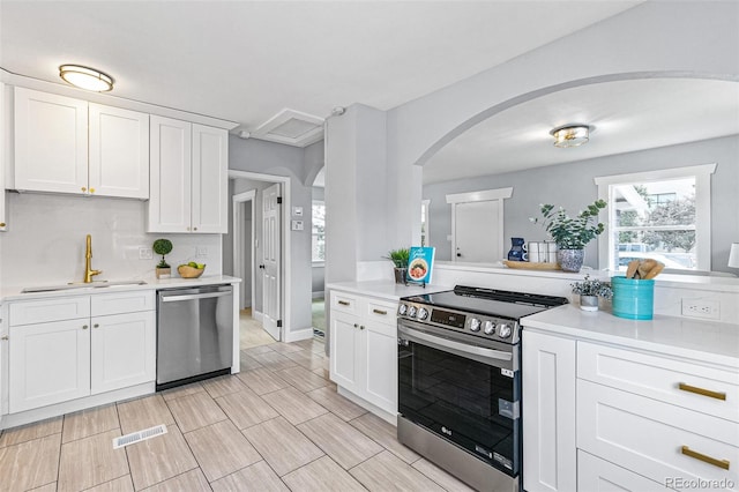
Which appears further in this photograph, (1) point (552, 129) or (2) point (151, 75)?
(1) point (552, 129)

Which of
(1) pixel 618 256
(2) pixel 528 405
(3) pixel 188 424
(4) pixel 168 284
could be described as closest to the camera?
(2) pixel 528 405

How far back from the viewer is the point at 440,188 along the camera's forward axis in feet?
24.7

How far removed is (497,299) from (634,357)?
0.91 m

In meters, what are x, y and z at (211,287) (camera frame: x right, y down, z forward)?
(-1.46, 0.38, 3.16)

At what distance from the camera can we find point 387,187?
3264mm

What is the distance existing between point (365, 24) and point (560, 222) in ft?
5.58

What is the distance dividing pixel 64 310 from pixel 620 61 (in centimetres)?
395

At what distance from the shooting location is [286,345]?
4211mm

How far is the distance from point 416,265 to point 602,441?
1.62m

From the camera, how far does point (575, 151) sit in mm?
4938

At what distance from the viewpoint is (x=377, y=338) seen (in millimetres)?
2438

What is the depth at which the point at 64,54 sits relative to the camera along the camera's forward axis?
7.42 ft

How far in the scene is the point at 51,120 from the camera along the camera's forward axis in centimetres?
273

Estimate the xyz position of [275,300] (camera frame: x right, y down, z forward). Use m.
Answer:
(-1.27, 0.74, 4.60)

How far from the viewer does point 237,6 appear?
1811 mm

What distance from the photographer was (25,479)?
185 centimetres

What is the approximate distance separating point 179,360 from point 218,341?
345 millimetres

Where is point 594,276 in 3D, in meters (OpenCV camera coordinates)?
(1.32, 0.18, 2.01)

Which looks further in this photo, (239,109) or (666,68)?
(239,109)

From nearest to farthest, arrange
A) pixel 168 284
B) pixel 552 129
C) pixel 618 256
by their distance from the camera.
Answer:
pixel 168 284
pixel 552 129
pixel 618 256

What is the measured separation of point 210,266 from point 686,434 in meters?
3.90

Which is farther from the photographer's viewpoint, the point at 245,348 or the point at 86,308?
the point at 245,348
